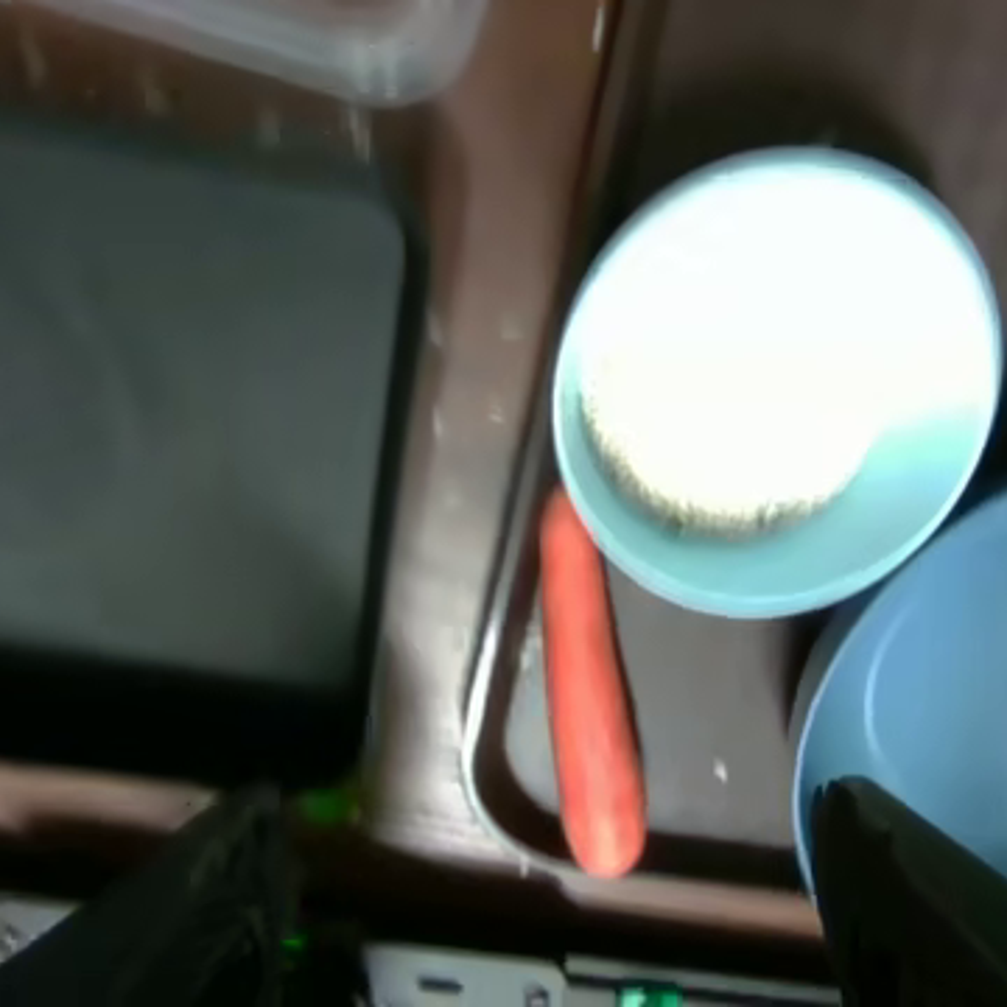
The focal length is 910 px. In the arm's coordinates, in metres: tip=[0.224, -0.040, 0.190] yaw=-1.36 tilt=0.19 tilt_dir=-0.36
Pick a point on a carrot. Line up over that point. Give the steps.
Carrot: pixel (594, 686)
Where the gripper would land: (488, 423)
Offset right in the picture ≈ 0.032 m
Offset up in the picture ≈ -0.084 m
Picture right, in the arm's axes = (cos(yaw), sin(yaw)) = (cos(-1.36), sin(-1.36)) = (0.209, -0.978)
Picture up, in the arm's axes = (-sin(yaw), cos(yaw)) = (0.978, 0.209)
Move = offset right * picture right + offset up * picture up = 0.032 * (0.209, -0.978) + (-0.084) * (0.978, 0.209) = (-0.075, -0.049) m
Target = tip + move = (0.224, -0.040) + (-0.075, -0.049) = (0.149, -0.089) m
Distance to move = sqrt((-0.075)^2 + (-0.049)^2) = 0.090 m
Lined up before moving (within 0.02 m)? 0.090 >= 0.02, so no
